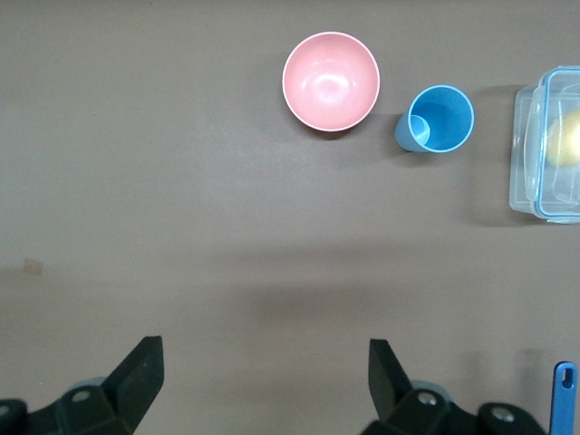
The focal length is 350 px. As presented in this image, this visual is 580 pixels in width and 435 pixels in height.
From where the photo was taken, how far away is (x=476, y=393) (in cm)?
56.9

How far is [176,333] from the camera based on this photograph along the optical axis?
1.843 feet

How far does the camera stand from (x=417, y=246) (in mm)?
551

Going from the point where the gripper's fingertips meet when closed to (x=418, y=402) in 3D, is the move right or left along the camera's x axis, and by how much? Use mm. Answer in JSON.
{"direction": "right", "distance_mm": 48}

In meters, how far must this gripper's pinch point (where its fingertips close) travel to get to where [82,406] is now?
0.08

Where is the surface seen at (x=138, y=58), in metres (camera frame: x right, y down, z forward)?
(-0.236, -0.246, 0.532)

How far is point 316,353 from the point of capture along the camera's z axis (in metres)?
0.56

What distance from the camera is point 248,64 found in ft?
1.75

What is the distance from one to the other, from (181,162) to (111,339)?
0.31 meters

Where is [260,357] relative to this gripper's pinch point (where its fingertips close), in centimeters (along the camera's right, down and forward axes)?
(-4.0, 16.4, 40.1)

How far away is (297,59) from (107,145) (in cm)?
31.9

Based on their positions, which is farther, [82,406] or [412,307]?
[412,307]

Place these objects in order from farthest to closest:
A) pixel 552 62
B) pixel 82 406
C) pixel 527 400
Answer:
pixel 527 400, pixel 552 62, pixel 82 406

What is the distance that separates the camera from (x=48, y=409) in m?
0.10

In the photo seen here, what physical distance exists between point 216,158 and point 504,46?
1.549 ft

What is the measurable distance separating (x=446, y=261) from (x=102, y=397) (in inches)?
21.20

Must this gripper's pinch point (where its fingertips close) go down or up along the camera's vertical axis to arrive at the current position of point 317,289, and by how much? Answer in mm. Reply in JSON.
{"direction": "down", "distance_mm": 52}

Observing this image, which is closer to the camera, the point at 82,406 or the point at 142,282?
the point at 82,406

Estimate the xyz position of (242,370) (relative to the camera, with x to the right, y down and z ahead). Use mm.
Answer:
(-81, 245, 566)

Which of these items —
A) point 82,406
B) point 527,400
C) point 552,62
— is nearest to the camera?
point 82,406

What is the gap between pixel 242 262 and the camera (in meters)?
0.55

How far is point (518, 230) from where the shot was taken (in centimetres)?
55.0

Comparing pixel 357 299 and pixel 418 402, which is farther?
pixel 357 299

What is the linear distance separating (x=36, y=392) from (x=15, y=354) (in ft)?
0.23

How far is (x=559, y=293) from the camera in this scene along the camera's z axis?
1.827 feet

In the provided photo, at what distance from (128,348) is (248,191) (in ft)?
1.05

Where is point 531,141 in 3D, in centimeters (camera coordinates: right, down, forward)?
(33.8, -10.9, 49.1)
